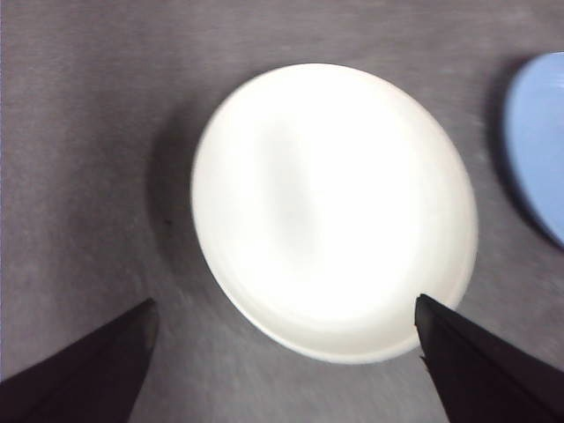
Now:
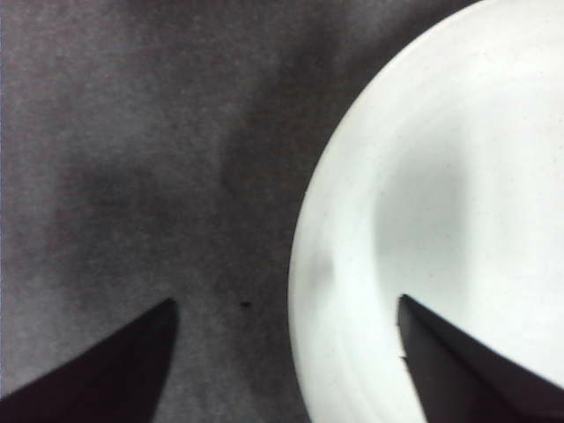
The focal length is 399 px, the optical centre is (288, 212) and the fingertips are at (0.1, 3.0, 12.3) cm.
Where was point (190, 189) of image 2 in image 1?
[135, 159]
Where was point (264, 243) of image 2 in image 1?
[179, 189]
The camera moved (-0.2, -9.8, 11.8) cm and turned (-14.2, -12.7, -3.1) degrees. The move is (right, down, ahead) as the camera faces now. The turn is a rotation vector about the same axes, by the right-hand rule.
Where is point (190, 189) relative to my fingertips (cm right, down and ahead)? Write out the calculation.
Match in image 1: (135, 159)
Lens distortion: small
With the camera's turn undone = (135, 159) rotated by (14.2, 12.7, 3.1) degrees = (229, 53)
Disparity in y = 53 - 189 = -136 px
Pixels from centre = 53 - 212 = -159 px
Depth = (focal length × move down - pixels from centre × move ahead) / disparity = (399 × (-9.8) - (-159) × 11.8) / (-136) = (-3910.2 - (-1876.2)) / (-136) = -2034 / (-136) = 15.0 cm
Right of the camera = (x - centre x) × depth / focal length = (190 - 288) × 15.0 / 399 = -3.7 cm
Down from the camera = (y - centre y) × depth / focal length = (189 - 212) × 15.0 / 399 = -0.9 cm
Offset = (right, down, depth) - fingertips = (-3.7, -0.9, 15.0) - (0.1, 3.0, 12.3) = (-3.8, -3.9, 2.7) cm
Between the fingers? no
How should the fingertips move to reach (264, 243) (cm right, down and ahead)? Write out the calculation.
Match in image 1: (179, 189)
Lens distortion: small
With the camera's turn undone = (179, 189) rotated by (14.2, 12.7, 3.1) degrees = (272, 85)
Disparity in y = 85 - 243 = -158 px
Pixels from centre = 85 - 212 = -127 px
Depth = (focal length × move down - pixels from centre × move ahead) / disparity = (399 × (-9.8) - (-127) × 11.8) / (-158) = (-3910.2 - (-1498.6)) / (-158) = -2411.6 / (-158) = 15.3 cm
Right of the camera = (x - centre x) × depth / focal length = (264 - 288) × 15.3 / 399 = -0.9 cm
Down from the camera = (y - centre y) × depth / focal length = (243 - 212) × 15.3 / 399 = 1.2 cm
Offset = (right, down, depth) - fingertips = (-0.9, 1.2, 15.3) - (0.1, 3.0, 12.3) = (-1.0, -1.8, 3.0) cm
Between the fingers? no
